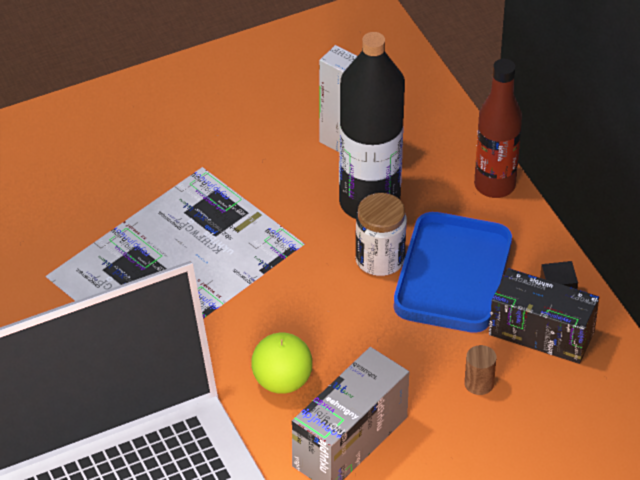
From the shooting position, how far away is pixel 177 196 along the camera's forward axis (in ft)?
11.646

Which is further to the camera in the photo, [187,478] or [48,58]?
[48,58]

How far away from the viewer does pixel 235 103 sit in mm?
3676

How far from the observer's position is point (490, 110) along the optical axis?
135.44 inches

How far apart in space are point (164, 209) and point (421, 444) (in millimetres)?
546

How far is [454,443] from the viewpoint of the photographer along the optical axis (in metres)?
3.255

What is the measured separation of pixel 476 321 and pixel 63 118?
0.714 metres

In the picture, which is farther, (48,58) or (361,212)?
(48,58)

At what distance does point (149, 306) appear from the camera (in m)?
3.185

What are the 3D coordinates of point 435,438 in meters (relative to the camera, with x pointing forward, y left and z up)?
(3.261, -0.151, -0.260)

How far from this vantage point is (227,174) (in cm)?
357.9

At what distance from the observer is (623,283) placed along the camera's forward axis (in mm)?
3951

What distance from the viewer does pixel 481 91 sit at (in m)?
4.890

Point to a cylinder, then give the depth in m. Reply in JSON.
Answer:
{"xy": [480, 370], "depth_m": 3.271}

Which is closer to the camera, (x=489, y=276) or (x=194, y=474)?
(x=194, y=474)

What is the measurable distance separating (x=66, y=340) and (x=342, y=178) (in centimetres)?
53.0

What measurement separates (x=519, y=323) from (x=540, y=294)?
48mm

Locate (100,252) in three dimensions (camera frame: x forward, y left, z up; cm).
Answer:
(347.8, 30.6, -1.7)
